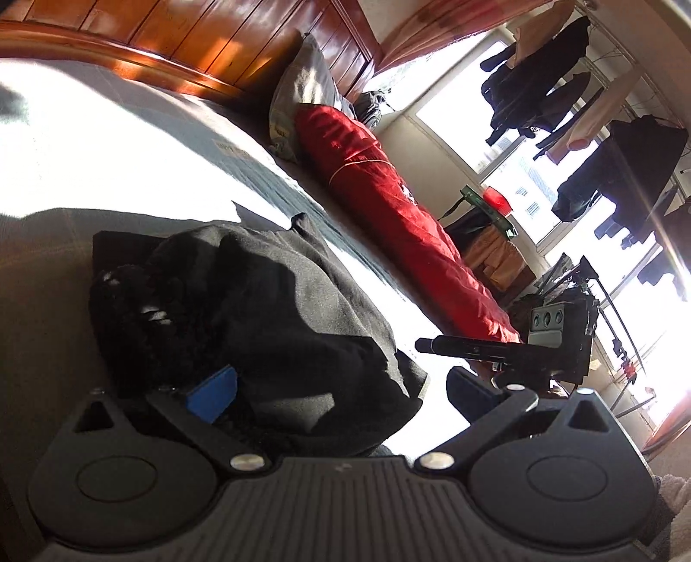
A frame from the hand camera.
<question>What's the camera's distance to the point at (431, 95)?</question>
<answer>2.23 meters.</answer>
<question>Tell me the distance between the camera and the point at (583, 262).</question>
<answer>1.60 meters.</answer>
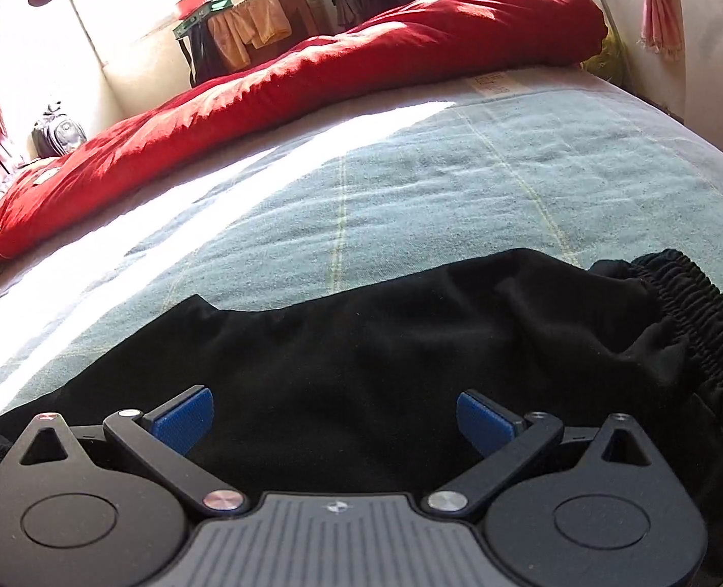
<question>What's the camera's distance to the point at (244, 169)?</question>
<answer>0.50 meters.</answer>
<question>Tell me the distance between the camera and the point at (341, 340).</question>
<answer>0.20 meters.</answer>
